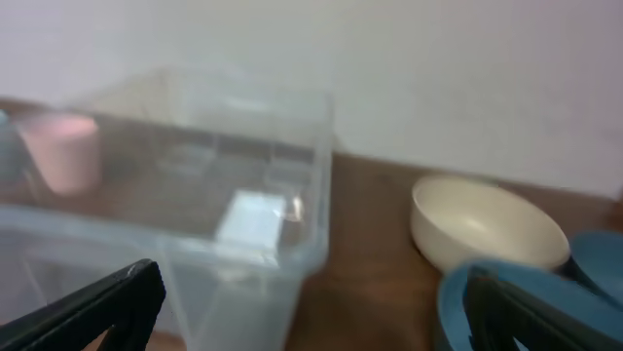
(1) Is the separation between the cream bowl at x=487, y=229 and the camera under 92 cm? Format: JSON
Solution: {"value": true}
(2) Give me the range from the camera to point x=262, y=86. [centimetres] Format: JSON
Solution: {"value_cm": 55.4}
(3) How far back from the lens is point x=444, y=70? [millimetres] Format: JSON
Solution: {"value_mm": 543}
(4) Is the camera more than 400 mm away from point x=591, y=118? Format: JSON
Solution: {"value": true}
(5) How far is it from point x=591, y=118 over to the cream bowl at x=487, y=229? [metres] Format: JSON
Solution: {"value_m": 0.330}
